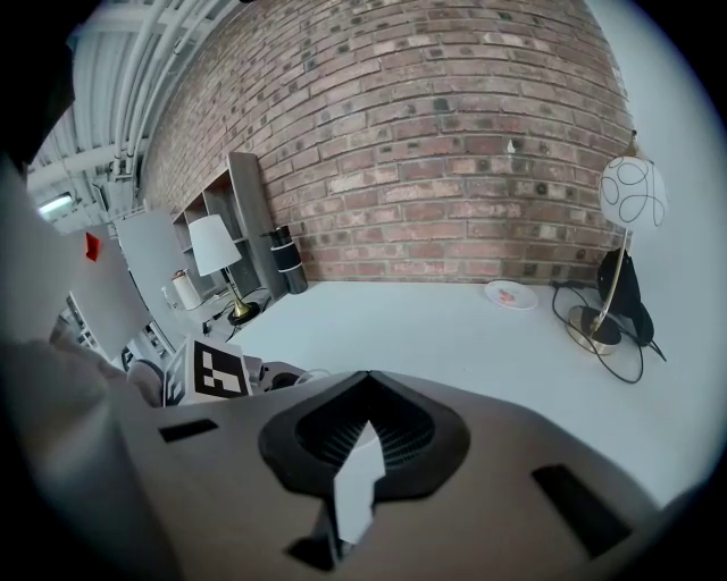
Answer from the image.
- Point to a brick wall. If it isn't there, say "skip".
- (454, 149)
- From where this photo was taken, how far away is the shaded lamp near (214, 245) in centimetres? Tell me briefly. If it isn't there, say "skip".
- From the viewpoint of this photo, the shaded lamp near (214, 245) is 41.7 cm away.
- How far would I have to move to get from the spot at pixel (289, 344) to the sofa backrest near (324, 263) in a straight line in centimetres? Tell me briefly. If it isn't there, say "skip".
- skip
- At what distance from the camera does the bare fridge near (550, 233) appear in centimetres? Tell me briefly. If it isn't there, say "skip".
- skip
